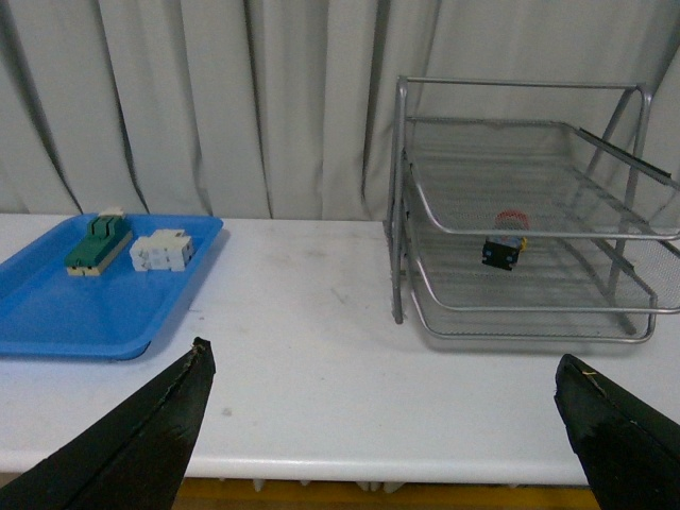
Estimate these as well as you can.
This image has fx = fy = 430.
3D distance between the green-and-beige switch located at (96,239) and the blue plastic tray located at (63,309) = 129 mm
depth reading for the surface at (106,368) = 447 mm
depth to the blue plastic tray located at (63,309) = 530 mm
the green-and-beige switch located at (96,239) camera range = 619 mm
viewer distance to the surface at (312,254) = 655 mm
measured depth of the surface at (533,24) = 571 mm
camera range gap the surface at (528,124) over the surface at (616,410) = 558 mm
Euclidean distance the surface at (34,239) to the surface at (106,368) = 370 mm
